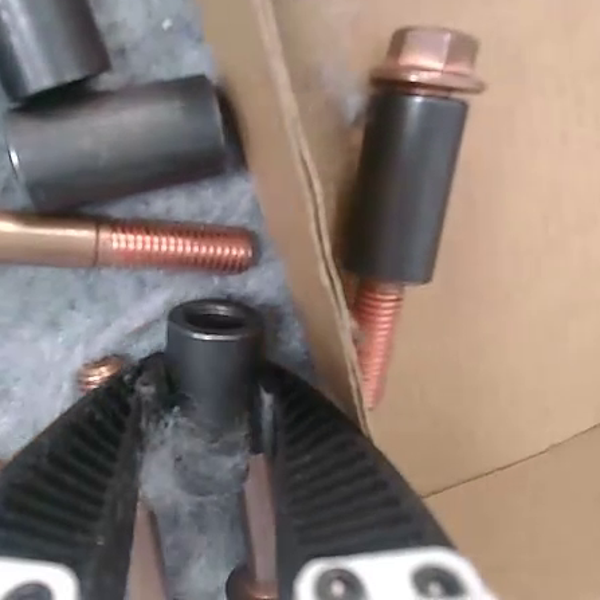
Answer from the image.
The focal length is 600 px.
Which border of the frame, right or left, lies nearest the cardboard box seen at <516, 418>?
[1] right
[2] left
1

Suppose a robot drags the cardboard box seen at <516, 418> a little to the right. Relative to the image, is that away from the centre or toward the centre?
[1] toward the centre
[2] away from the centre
2

